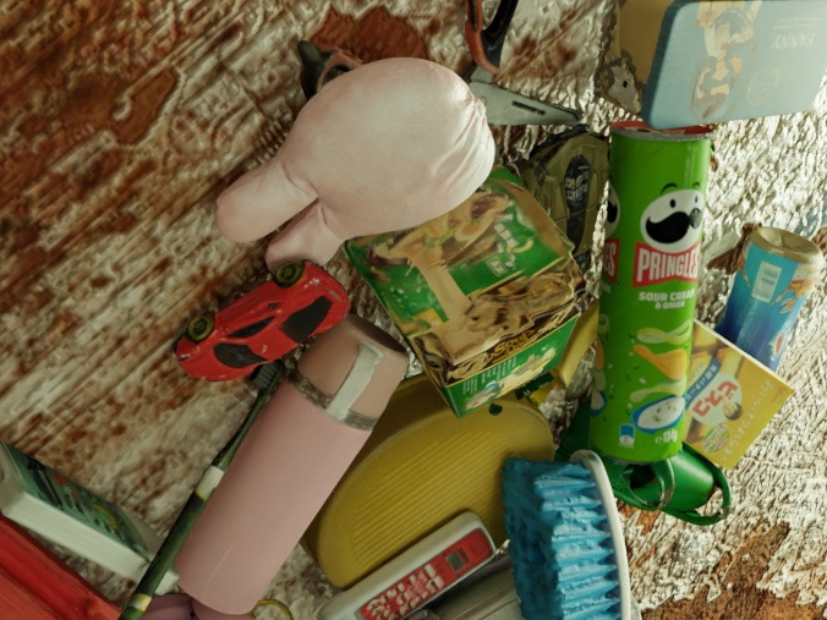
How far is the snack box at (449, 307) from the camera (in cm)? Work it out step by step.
Edge pixels: (432, 219), (538, 374)
Real span across the line of sight ≈ 11.9 cm
Span in the image = √((538 - 432)² + (374 - 219)²) = 188 px
Focal length ≈ 1120 px
Distance = focal length · real span / span in the image = 1120 · 11.9 / 188 = 70.9 cm
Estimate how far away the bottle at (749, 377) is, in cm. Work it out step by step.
Edge pixels: (780, 228), (721, 467)
Real span across the line of sight ≈ 21.0 cm
Span in the image = √((780 - 721)² + (467 - 228)²) = 246 px
Distance = focal length · real span / span in the image = 1120 · 21.0 / 246 = 95.6 cm
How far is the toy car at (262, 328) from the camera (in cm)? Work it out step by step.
Edge pixels: (183, 372), (336, 279)
Real span across the line of sight ≈ 10.4 cm
Span in the image = √((336 - 183)² + (372 - 279)²) = 179 px
Distance = focal length · real span / span in the image = 1120 · 10.4 / 179 = 65.1 cm
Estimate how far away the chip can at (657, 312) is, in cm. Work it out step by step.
Edge pixels: (662, 130), (636, 462)
Real span across the line of sight ≈ 23.3 cm
Span in the image = √((662 - 636)² + (462 - 130)²) = 333 px
Distance = focal length · real span / span in the image = 1120 · 23.3 / 333 = 78.4 cm
